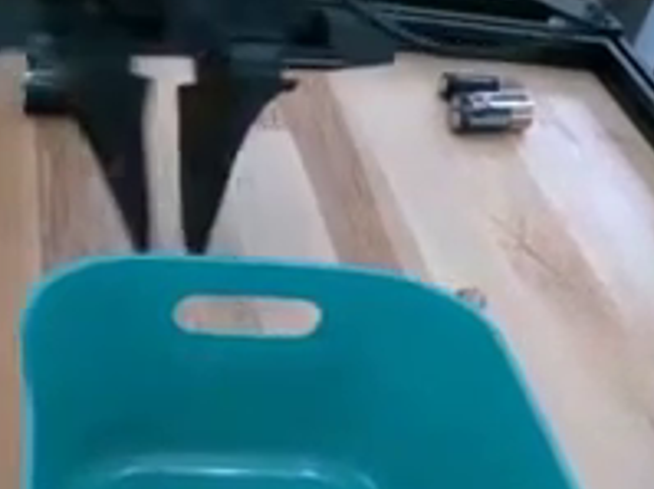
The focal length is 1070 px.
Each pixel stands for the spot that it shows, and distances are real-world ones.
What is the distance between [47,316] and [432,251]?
0.244 metres

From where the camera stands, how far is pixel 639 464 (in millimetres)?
423

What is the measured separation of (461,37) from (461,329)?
1.256ft

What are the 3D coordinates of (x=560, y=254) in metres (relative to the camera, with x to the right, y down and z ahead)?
(0.113, 0.006, 0.536)

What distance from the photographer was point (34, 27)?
0.378 m

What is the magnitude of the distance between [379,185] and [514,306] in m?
0.100

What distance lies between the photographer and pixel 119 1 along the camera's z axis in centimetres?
38.2

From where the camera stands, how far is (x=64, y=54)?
38.8cm

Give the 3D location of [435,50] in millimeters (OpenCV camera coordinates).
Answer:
(65, -117, 686)

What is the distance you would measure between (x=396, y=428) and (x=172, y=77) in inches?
11.41

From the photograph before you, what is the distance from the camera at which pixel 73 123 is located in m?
0.527

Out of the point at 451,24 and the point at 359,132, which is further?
the point at 451,24

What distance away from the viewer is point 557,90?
27.10 inches

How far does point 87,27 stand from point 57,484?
0.165m

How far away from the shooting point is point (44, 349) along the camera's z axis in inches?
11.98

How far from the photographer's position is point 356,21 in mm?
435

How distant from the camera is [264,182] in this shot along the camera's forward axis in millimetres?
525

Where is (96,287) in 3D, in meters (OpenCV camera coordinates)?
(-0.069, 0.013, 0.316)

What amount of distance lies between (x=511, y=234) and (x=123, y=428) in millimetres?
258
